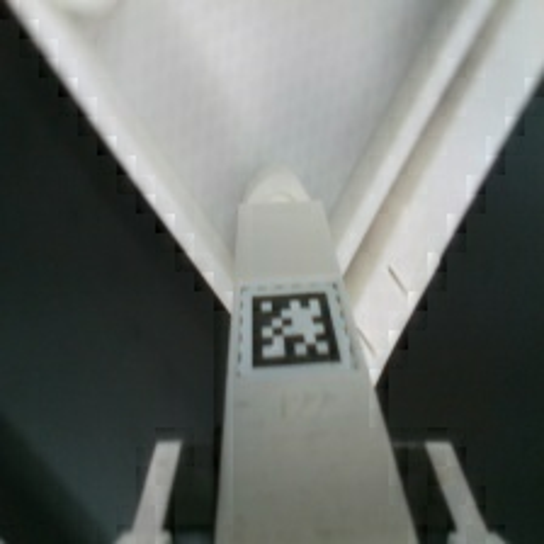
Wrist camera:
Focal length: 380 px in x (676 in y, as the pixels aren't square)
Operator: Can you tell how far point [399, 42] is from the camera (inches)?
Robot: 6.8
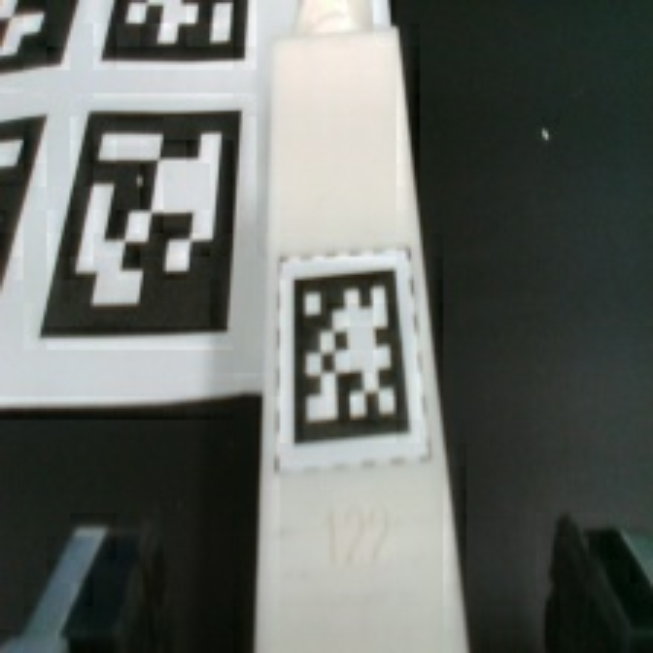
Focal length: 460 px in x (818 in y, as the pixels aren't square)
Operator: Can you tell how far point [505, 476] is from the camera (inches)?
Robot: 4.2
